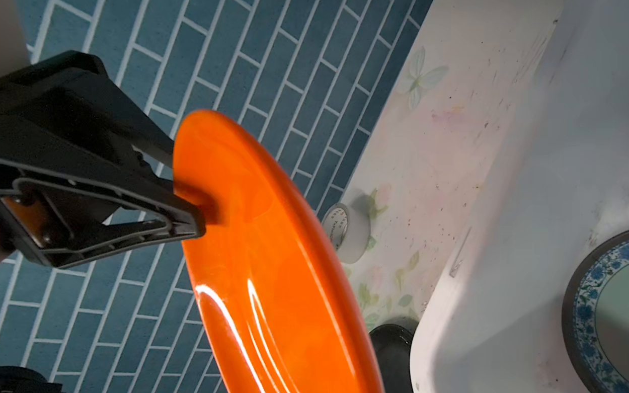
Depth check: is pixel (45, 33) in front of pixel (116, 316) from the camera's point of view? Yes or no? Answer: yes
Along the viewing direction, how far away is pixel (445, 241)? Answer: 16.8 inches
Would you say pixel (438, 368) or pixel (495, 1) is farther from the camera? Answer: pixel (495, 1)
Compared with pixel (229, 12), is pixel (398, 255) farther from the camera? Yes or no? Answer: no
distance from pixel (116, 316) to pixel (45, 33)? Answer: 16.2 inches
